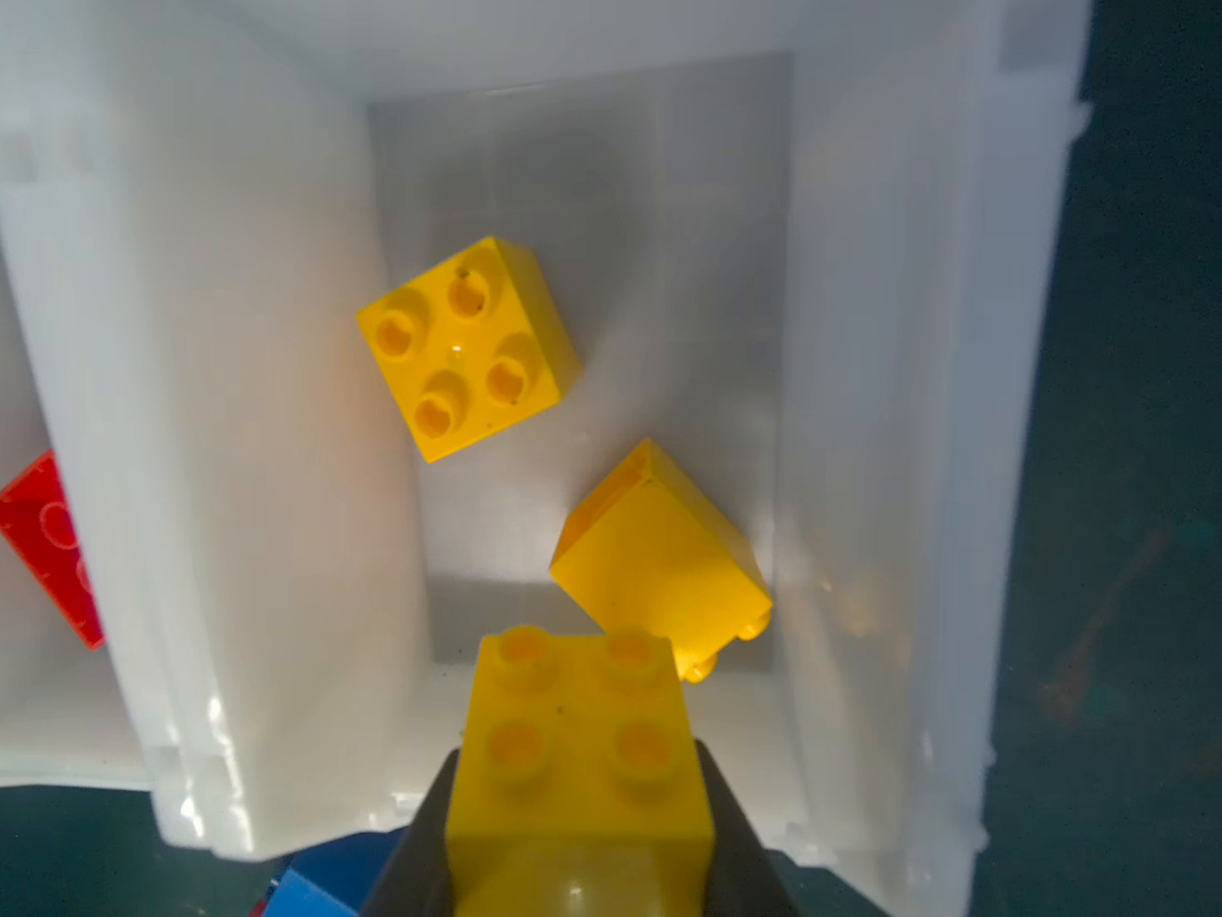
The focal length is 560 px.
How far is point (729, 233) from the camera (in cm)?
13.3
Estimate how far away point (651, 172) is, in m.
0.133
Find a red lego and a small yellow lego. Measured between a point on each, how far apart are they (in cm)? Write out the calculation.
Red lego: at (29, 513), depth ≈ 15.3 cm
Small yellow lego: at (578, 805), depth ≈ 7.1 cm
Offset across the image ≈ 15.0 cm
Depth offset = 15.3 - 7.1 = 8.2 cm
Straight-line distance = √(offset across the image² + depth offset²) = √(15.0² + 8.2²) = 17.1 cm
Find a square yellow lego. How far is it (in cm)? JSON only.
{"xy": [467, 340], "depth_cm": 10.9}
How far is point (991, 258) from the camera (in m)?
0.067
